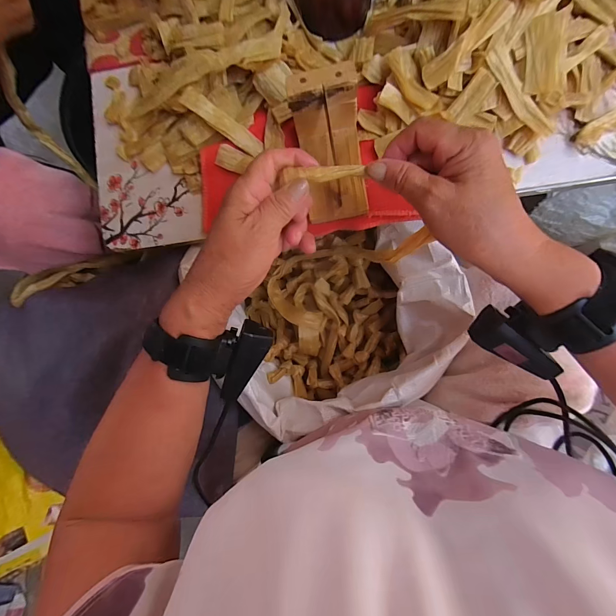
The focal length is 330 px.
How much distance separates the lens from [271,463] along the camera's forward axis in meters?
0.244

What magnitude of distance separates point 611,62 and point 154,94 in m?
0.465

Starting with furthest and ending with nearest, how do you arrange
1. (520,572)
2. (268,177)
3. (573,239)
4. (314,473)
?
(573,239) > (268,177) > (314,473) > (520,572)

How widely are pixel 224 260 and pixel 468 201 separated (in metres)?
0.167

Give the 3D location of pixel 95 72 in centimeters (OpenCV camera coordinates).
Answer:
(-26.3, -29.2, 41.3)

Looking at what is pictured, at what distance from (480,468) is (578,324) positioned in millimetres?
115

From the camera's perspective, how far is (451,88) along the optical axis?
1.017ft

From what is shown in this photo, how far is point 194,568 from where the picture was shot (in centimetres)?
18.5

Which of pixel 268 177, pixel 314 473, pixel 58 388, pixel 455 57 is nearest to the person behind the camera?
pixel 314 473

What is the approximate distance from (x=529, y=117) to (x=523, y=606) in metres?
0.365

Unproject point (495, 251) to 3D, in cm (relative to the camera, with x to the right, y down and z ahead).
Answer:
(12.0, -3.6, 21.3)

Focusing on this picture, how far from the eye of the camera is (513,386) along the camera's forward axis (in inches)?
13.44

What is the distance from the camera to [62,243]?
50.5cm

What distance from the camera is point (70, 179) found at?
0.516 metres

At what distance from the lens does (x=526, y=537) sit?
171 mm

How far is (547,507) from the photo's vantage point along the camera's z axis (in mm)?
183

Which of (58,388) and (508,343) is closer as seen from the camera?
(508,343)

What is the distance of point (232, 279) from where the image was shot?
24.3cm

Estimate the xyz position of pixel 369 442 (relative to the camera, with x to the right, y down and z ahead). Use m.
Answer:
(0.047, 0.104, 0.256)

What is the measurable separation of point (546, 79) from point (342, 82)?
0.191m

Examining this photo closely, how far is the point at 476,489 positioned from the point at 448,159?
0.698 ft

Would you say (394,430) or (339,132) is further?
(339,132)

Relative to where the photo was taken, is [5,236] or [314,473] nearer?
[314,473]
